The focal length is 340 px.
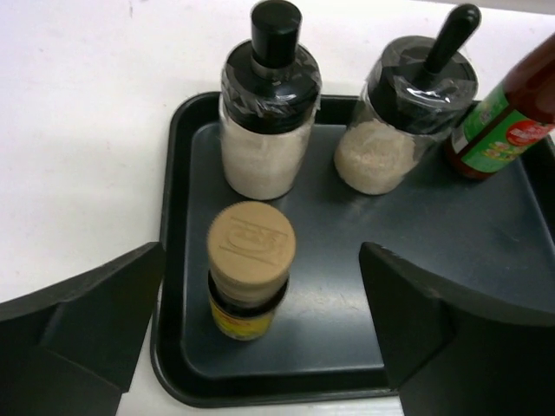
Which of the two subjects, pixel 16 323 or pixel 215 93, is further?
pixel 215 93

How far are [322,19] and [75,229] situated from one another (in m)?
0.33

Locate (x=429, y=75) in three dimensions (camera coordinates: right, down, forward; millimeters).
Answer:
(95, -82, 200)

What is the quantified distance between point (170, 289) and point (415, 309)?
0.18 m

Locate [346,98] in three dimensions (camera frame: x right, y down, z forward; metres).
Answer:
(0.067, -0.103, 0.302)

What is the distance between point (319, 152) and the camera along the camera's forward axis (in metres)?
0.30

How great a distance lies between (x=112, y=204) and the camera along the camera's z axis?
267 mm

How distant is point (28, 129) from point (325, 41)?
0.991 feet

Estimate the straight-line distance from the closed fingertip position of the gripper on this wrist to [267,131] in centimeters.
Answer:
8.0

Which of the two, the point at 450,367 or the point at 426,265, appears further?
the point at 426,265

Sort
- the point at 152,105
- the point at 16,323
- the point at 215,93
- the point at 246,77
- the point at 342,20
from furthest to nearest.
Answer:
1. the point at 342,20
2. the point at 152,105
3. the point at 215,93
4. the point at 246,77
5. the point at 16,323

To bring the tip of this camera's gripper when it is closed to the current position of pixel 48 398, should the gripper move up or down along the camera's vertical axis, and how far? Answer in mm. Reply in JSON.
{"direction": "down", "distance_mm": 26}

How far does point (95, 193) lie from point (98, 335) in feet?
0.66

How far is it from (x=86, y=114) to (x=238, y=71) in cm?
18.4

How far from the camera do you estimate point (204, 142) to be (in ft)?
0.97

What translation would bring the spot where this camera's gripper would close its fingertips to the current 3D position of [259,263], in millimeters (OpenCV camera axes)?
(1, -1, -46)

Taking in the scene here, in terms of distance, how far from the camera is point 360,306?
0.25 m

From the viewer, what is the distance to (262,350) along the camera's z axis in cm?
23.3

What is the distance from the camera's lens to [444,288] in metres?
0.09

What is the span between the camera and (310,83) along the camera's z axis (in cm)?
19.0

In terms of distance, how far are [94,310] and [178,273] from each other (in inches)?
5.91

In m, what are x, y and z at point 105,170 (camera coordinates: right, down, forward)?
(-0.137, -0.035, 0.278)

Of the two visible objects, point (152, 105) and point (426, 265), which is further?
point (152, 105)

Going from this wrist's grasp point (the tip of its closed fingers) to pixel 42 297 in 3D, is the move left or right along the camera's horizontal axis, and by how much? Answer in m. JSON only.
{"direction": "left", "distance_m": 0.054}

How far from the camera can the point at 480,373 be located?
0.06 metres

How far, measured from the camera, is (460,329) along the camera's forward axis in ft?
0.23

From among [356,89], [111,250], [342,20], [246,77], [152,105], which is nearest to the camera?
[246,77]
